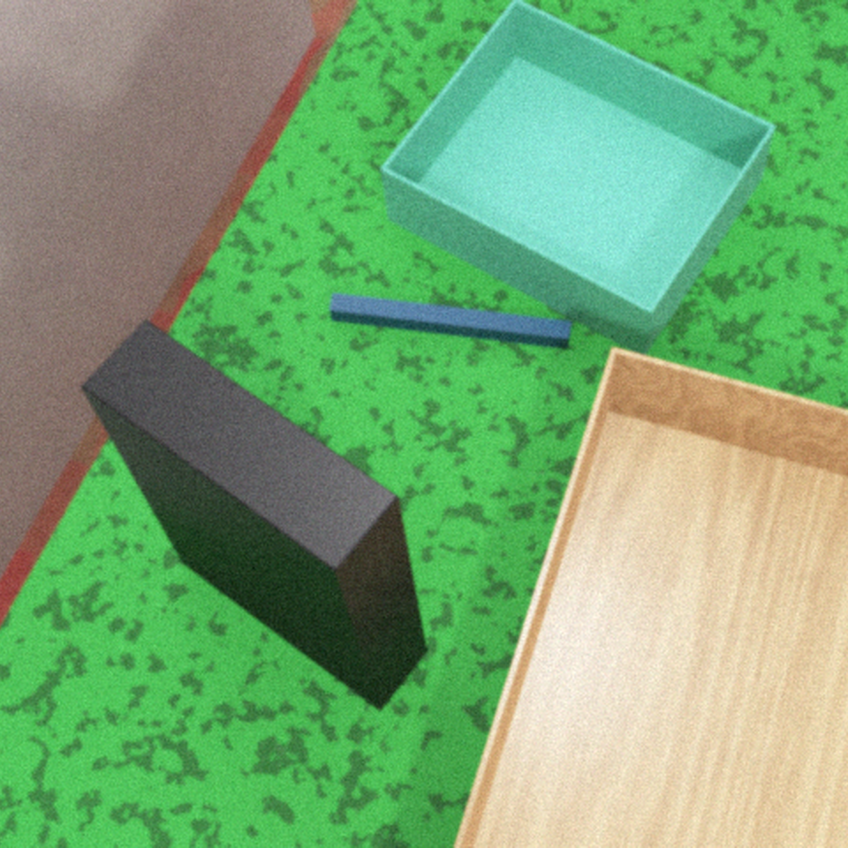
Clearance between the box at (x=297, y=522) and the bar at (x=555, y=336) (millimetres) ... 122
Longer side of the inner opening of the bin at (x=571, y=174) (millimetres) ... 166
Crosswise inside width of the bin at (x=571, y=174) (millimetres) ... 135
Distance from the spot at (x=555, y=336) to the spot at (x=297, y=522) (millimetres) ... 286
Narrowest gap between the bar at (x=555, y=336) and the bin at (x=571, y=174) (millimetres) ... 8
